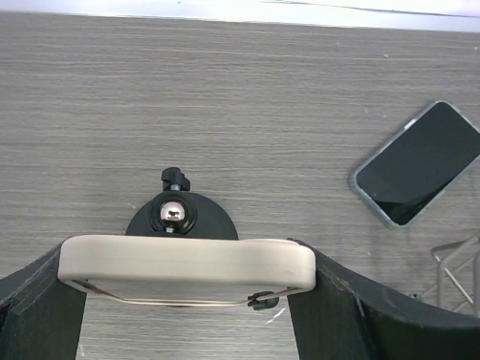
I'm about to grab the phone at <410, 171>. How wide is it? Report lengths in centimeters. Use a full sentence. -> The width across the phone at <410, 171> works out to 7.5 cm.
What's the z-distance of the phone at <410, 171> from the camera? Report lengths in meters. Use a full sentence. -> The camera sees the phone at <410, 171> at a depth of 0.386 m.
